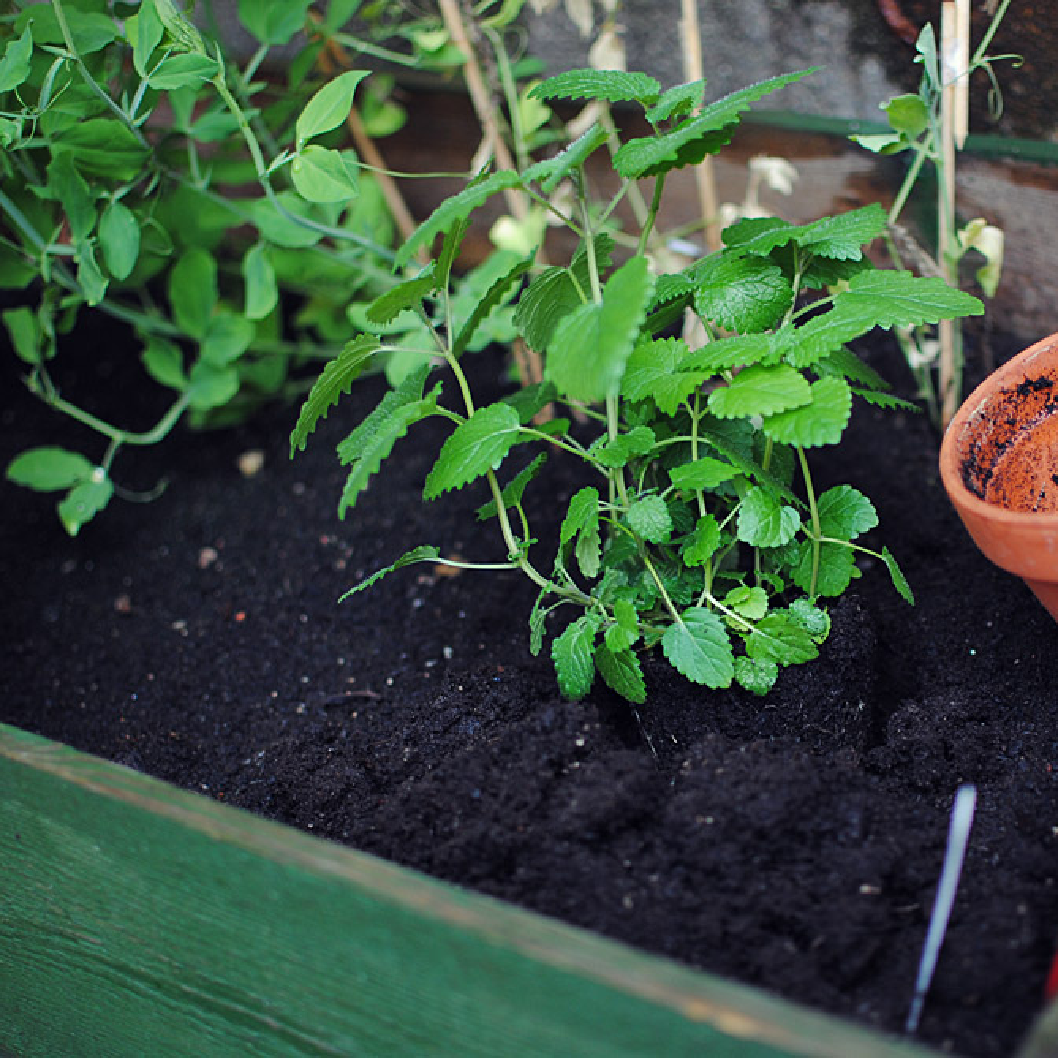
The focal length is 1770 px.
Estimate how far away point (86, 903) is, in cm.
70.3
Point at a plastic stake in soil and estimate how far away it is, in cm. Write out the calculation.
Location: (944, 897)
Opposite edges: (910, 1033), (970, 786)
Size in pixels = √((970 - 910)² + (1033 - 786)²) = 254 px
True size ≈ 8.7 cm
Distance from the camera = focal length · true size / size in pixels = 1770 · 8.7 / 254 = 60.6 cm
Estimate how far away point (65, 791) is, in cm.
67.4
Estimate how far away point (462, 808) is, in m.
0.75
